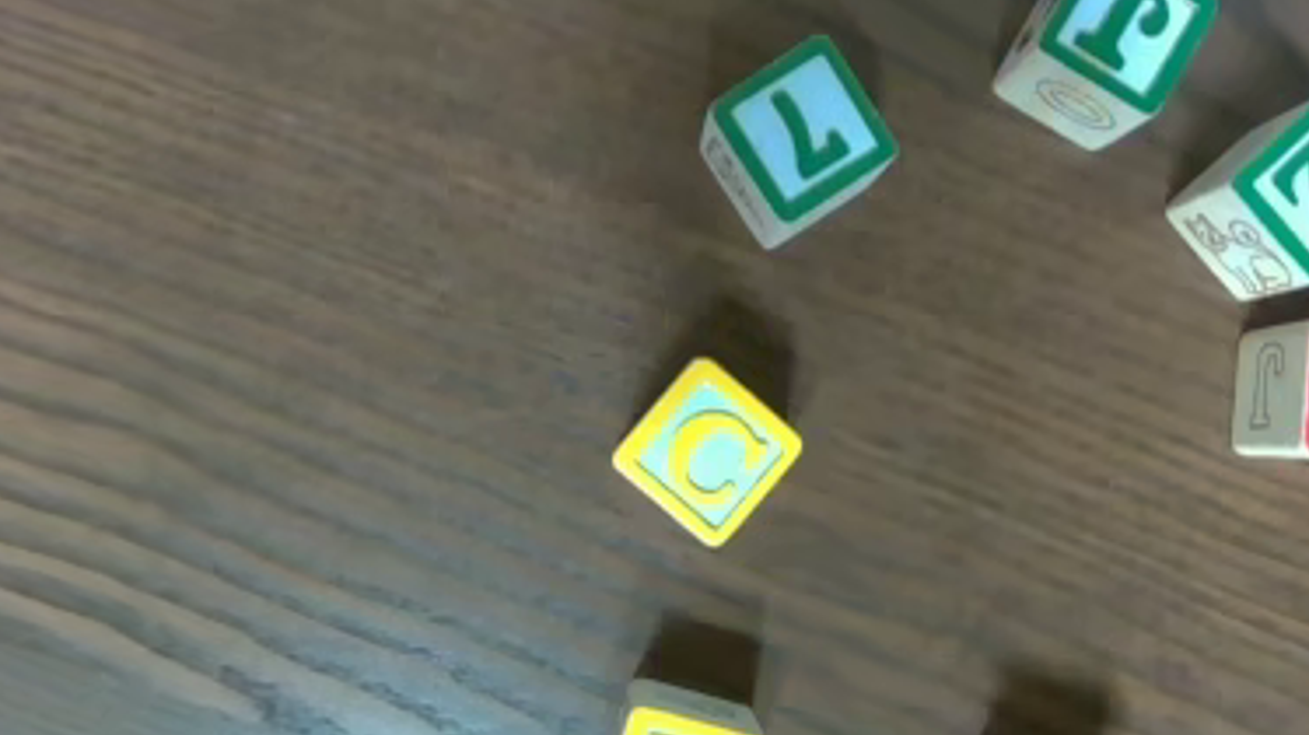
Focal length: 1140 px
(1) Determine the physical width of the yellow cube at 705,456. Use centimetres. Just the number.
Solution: 2.9
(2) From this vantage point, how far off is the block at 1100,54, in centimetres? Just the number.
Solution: 23.9
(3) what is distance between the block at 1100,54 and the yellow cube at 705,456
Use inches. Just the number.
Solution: 4.7
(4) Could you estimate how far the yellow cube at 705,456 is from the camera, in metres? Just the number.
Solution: 0.239
